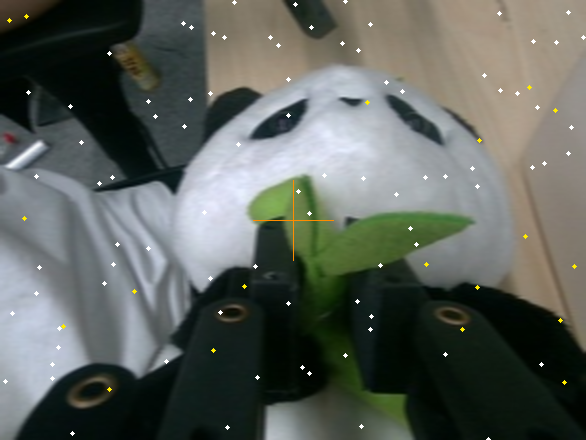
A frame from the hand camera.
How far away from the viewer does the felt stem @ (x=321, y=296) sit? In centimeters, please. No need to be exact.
9 cm
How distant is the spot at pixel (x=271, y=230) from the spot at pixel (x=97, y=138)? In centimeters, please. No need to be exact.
50 cm
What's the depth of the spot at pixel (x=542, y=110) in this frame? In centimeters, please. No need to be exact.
30 cm
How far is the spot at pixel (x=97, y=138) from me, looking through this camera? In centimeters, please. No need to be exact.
52 cm
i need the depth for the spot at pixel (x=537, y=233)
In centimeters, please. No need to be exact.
27 cm
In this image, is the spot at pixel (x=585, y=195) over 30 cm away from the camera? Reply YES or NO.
NO
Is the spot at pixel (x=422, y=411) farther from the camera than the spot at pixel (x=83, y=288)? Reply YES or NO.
NO
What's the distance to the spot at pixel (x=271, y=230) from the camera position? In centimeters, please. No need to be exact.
10 cm
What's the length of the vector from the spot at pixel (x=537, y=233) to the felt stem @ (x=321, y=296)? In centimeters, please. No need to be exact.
24 cm
